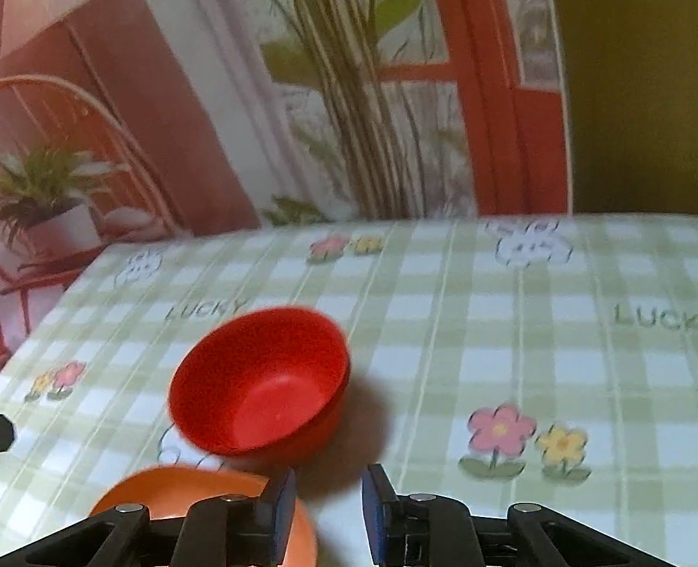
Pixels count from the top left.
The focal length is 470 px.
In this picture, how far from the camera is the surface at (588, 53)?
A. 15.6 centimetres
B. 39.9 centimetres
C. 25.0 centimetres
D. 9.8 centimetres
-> B. 39.9 centimetres
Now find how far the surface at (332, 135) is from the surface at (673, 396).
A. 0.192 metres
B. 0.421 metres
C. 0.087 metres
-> B. 0.421 metres
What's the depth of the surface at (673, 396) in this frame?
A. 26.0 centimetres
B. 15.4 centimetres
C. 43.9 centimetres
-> A. 26.0 centimetres
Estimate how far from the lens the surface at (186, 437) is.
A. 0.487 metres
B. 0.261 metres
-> B. 0.261 metres
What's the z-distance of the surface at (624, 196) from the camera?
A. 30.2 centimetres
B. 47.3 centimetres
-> B. 47.3 centimetres
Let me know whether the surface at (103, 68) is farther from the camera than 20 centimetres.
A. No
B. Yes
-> B. Yes
